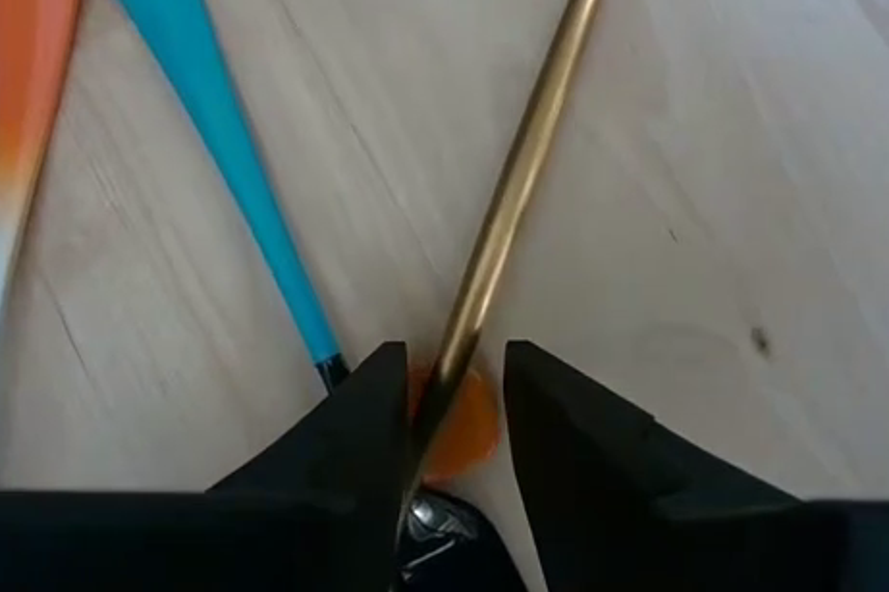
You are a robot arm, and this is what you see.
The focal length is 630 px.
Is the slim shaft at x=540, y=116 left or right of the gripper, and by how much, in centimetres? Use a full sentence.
Relative to the jaws, the side-to-side position of the slim shaft at x=540, y=116 is 1.7 cm to the right.
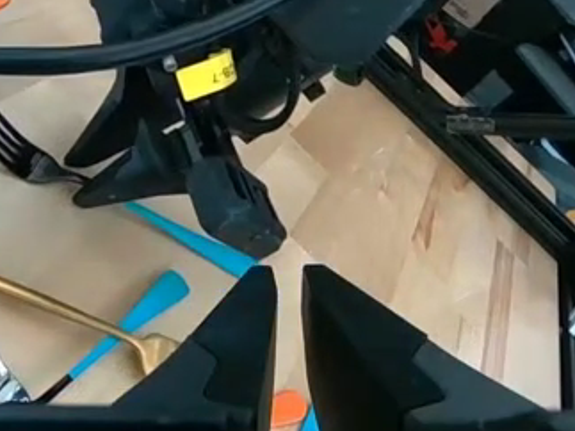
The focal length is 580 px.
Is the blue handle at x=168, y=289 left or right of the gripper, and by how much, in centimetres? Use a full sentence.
Relative to the jaws, the side-to-side position of the blue handle at x=168, y=289 is 4.6 cm to the left.
